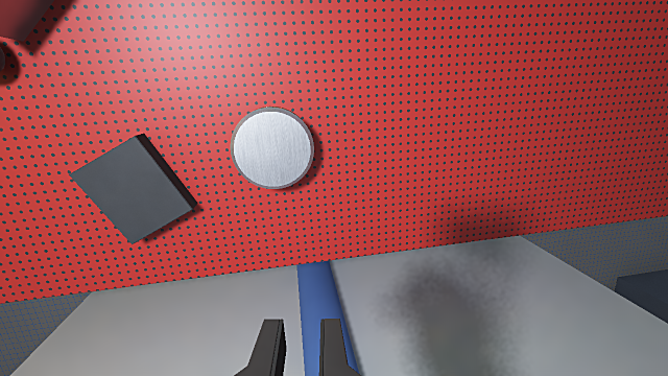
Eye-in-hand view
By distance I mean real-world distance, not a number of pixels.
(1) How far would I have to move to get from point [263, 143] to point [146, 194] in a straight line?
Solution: 0.134 meters
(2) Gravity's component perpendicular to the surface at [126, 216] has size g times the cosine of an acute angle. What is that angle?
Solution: 0 deg
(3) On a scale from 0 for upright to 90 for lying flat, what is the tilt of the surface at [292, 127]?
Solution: 90 deg
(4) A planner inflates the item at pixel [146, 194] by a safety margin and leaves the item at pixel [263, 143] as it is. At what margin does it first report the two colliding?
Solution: 0.066 meters
